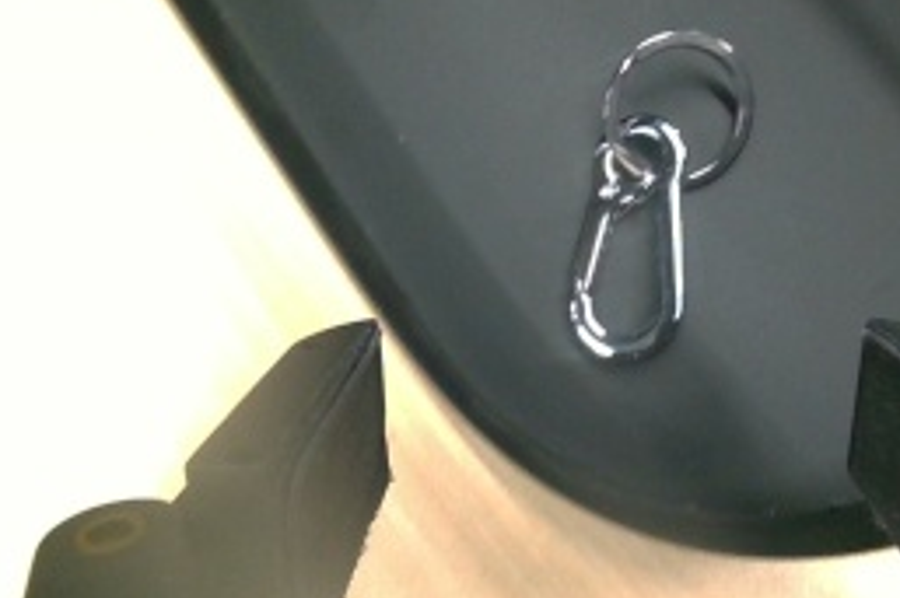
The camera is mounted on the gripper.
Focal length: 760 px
With a dark bar growing down from the image's top, would the shiny metal snap hook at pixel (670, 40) stay uncovered longer than the chrome carabiner clip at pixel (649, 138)?
=> No
Reading the photo as a north-up map, which of the shiny metal snap hook or the chrome carabiner clip would you reach first when walking in from its southern edge?
=> The chrome carabiner clip
